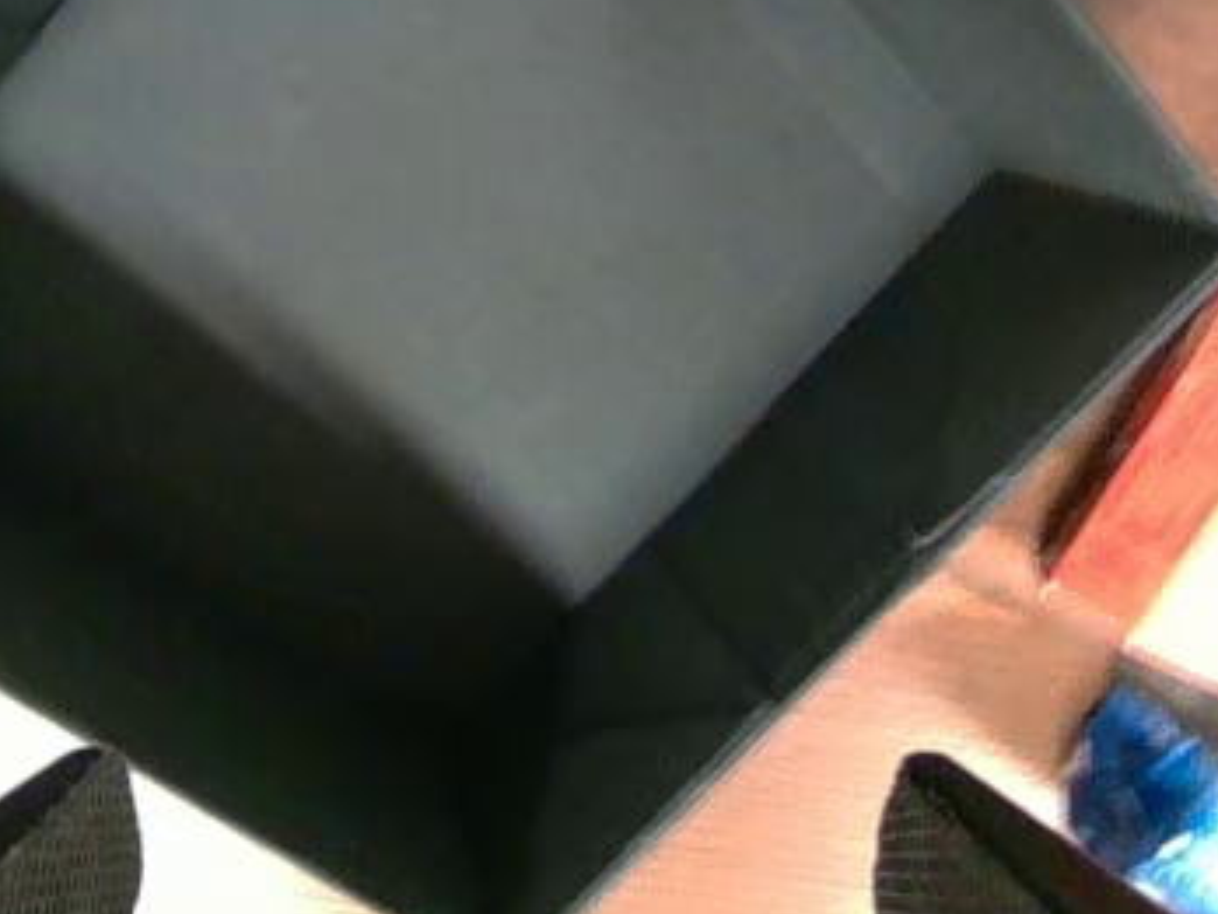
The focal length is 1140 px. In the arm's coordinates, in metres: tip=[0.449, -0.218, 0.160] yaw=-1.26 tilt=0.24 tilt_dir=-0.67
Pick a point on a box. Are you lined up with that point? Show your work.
Box: at (369, 236)
Where the gripper would land: (340, 320)
Error right in the image ≈ 0.007 m
Error up in the image ≈ 0.019 m
Image right, in the arm's axes = (cos(yaw), sin(yaw)) = (cos(-1.26), sin(-1.26)) = (0.306, -0.952)
Image up, in the arm's axes = (-sin(yaw), cos(yaw)) = (0.952, 0.306)
Move = error right × image right + error up × image up = 0.007 × (0.306, -0.952) + 0.019 × (0.952, 0.306) = (0.020, -0.001) m
Goal = tip + move = (0.449, -0.218) + (0.020, -0.001) = (0.469, -0.219) m
Length of the move = √(0.020² + (-0.001)²) = 0.02002 m
Lined up (within 0.02 m)? 0.02002 ≥ 0.02, so no
